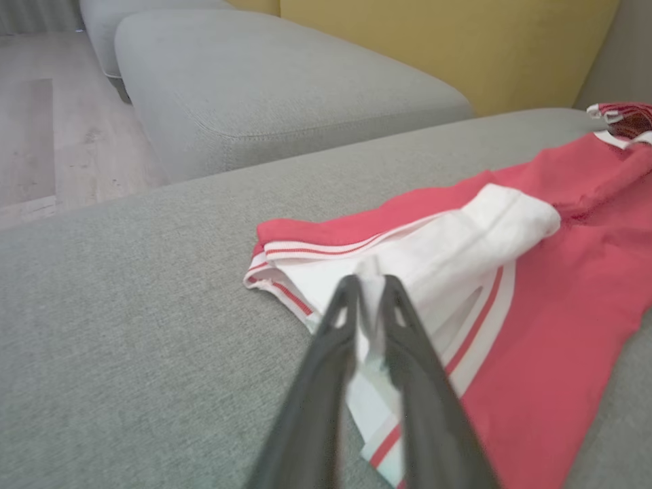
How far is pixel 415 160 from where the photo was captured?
31.6 cm

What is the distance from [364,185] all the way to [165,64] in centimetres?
61.4

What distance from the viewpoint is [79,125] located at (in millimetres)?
1286

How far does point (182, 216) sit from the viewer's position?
0.812ft

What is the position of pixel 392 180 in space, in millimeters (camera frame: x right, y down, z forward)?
(57, -54, 281)

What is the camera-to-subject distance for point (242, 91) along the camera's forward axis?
1.750ft

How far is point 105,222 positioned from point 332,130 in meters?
0.346

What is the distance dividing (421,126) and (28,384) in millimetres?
597

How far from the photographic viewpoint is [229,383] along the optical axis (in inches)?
5.68

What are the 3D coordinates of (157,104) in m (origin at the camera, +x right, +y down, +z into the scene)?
(-0.308, -0.259, 0.657)

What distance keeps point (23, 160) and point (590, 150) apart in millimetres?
1407

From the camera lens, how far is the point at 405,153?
333 mm

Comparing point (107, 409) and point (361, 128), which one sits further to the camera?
point (361, 128)

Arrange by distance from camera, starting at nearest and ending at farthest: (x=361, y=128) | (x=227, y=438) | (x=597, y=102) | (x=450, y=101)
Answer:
(x=227, y=438), (x=361, y=128), (x=450, y=101), (x=597, y=102)

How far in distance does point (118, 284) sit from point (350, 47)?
853mm

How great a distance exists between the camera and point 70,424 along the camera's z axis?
133 mm

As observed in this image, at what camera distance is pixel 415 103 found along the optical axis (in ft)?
1.913

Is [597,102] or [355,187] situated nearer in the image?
[355,187]

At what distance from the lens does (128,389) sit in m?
0.144

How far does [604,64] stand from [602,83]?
41 millimetres

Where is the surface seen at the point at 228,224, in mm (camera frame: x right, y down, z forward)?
(-65, -13, 234)

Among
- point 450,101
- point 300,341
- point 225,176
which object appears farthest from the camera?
point 450,101

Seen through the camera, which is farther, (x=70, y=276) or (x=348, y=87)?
(x=348, y=87)
